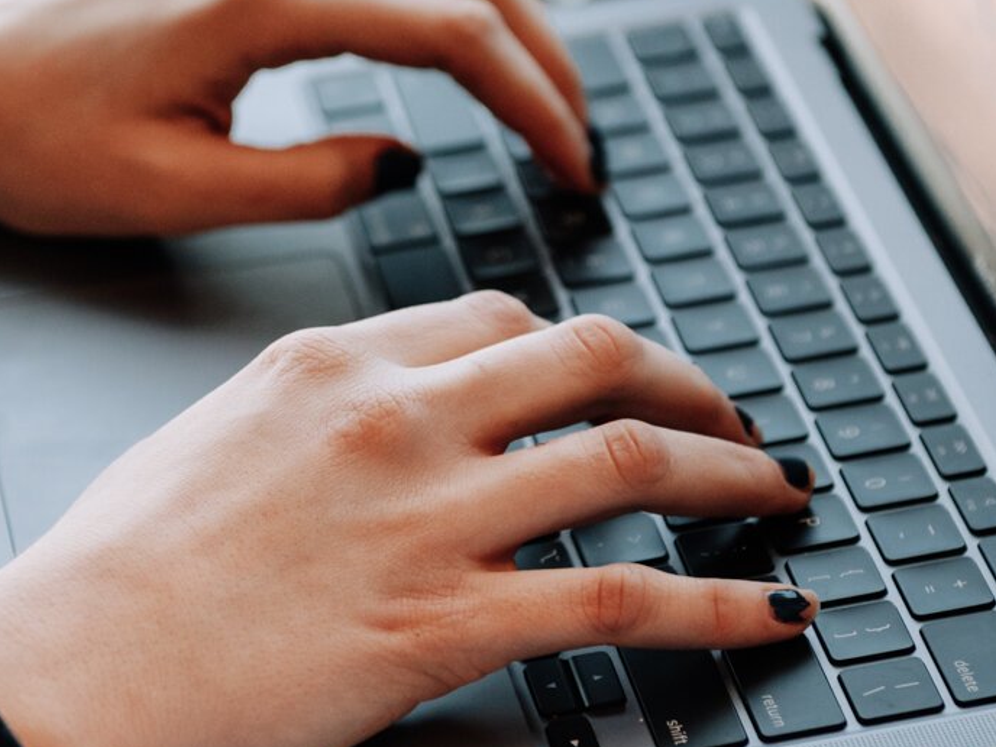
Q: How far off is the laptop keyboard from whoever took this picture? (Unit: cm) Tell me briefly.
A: I'd say 59.0 cm.
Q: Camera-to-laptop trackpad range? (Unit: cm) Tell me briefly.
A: Its depth is about 59.5 cm.
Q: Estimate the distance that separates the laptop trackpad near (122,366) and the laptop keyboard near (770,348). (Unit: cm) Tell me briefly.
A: I get 13.2 cm.
